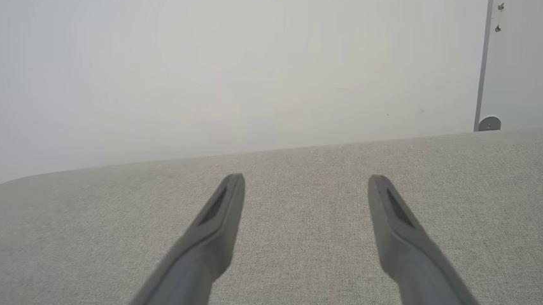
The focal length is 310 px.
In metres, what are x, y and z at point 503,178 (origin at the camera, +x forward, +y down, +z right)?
(0.304, 0.028, 0.240)

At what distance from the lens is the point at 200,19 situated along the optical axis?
0.571m

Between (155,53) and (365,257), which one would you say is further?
(155,53)

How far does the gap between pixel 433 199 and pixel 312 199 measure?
0.121m

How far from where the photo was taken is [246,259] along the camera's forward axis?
0.287m

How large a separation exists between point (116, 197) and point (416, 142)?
0.405 meters

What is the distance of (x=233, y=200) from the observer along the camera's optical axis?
9.8 cm

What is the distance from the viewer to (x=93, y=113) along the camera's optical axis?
73.5cm

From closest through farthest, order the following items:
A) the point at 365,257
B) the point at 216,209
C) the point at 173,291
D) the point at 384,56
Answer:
the point at 173,291 < the point at 216,209 < the point at 365,257 < the point at 384,56

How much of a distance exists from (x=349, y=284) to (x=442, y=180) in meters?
0.161

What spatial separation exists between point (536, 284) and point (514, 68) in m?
0.471

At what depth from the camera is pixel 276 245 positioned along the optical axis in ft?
0.961

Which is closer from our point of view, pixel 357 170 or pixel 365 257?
pixel 365 257

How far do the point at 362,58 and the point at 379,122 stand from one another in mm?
142

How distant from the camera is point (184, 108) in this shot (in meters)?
0.683

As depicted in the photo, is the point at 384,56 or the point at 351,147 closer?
the point at 351,147

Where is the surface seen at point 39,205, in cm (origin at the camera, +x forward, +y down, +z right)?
(47.7, 7.5, -32.9)

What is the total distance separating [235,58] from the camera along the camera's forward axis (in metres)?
0.600

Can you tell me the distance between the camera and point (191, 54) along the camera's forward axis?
61.4cm

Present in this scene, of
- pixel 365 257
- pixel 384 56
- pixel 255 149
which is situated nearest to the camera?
pixel 365 257

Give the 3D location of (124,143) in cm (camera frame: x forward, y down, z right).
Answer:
(76.7, -2.1, -34.2)

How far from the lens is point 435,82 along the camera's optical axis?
55.4 cm

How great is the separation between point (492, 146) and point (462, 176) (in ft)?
0.276
